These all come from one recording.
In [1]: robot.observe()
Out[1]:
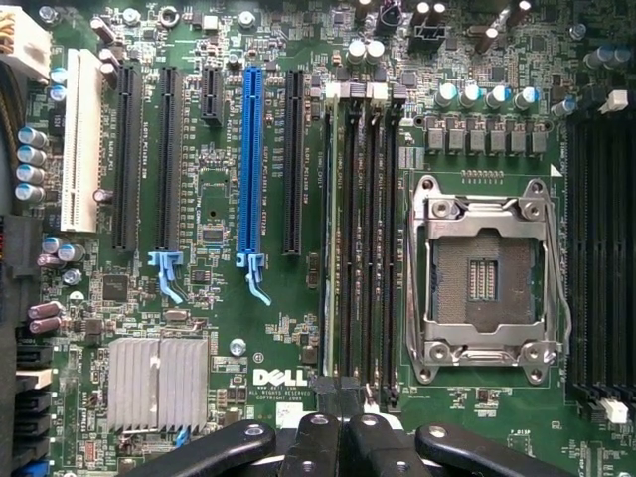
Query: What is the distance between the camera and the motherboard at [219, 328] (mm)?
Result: 194 mm
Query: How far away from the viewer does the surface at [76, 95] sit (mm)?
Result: 183 mm
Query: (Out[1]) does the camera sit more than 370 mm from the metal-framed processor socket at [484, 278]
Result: No
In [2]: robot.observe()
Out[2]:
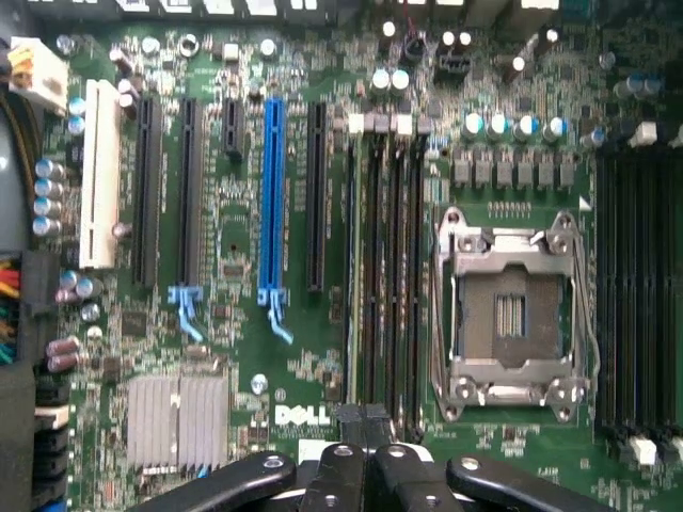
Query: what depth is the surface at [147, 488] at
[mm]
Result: 201 mm
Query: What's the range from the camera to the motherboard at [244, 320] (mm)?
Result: 205 mm
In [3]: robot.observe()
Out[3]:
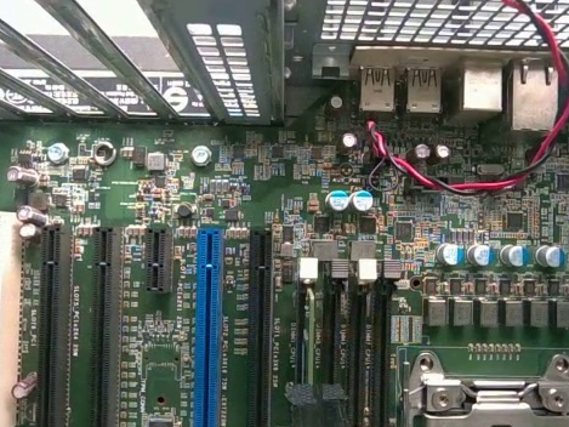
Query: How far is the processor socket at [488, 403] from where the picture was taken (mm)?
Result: 186 mm
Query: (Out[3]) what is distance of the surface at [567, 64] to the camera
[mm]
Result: 94 mm
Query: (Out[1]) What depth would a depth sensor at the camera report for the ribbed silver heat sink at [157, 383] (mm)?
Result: 185 mm
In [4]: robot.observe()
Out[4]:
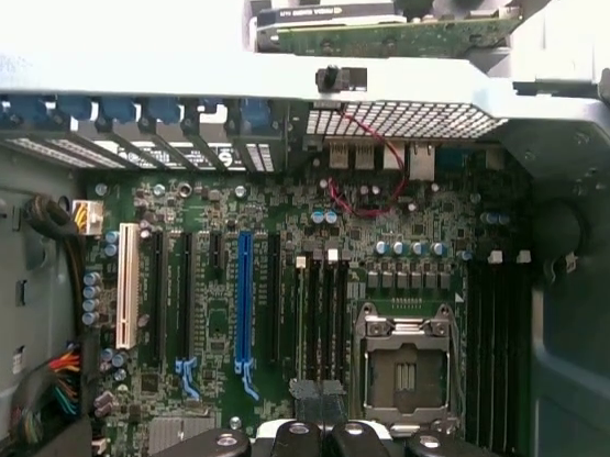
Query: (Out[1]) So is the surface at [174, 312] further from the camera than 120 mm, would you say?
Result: Yes
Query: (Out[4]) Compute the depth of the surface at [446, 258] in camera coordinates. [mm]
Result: 317 mm
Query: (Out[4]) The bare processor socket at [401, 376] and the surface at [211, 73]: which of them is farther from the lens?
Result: The bare processor socket at [401, 376]
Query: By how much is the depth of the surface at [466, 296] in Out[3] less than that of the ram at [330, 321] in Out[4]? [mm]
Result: 116 mm
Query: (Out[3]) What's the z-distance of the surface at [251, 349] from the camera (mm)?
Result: 189 mm
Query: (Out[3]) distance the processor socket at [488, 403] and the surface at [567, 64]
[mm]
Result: 142 mm
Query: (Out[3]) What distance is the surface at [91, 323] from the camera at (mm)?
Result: 193 mm
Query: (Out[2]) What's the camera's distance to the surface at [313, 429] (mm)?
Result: 204 mm
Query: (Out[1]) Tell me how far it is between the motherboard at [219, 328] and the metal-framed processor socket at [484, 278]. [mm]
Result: 135 mm
